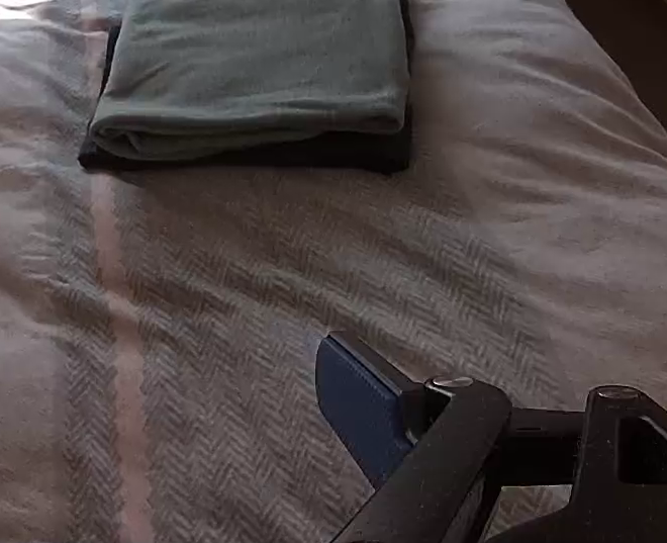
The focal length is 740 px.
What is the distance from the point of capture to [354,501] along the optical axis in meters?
0.51

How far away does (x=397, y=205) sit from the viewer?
663 millimetres

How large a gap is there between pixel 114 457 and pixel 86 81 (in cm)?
47.2

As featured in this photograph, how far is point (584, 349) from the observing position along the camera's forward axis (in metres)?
0.56

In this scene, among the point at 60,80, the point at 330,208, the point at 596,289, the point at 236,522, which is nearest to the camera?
the point at 236,522

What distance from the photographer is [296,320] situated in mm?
606

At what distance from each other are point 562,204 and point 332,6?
316 millimetres

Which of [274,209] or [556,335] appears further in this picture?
[274,209]

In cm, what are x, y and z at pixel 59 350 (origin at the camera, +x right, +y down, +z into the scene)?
(-22.4, 6.9, 59.5)

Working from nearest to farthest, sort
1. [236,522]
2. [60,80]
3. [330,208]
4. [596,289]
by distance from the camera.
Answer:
[236,522] < [596,289] < [330,208] < [60,80]

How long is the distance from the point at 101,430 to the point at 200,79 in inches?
13.58

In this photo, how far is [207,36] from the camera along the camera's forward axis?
0.74 meters

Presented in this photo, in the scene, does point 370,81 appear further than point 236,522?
Yes

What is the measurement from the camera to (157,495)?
0.52 meters

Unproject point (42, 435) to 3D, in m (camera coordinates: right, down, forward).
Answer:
(-0.216, 0.131, 0.541)

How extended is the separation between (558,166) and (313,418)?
32.2 cm

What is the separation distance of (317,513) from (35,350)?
0.893 ft

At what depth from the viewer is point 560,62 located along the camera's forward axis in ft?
2.44

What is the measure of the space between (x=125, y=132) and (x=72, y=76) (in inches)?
7.43

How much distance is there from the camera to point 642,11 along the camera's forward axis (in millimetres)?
1727

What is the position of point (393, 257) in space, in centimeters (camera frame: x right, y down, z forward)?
(5.0, -1.1, 63.1)

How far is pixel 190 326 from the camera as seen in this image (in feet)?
2.01
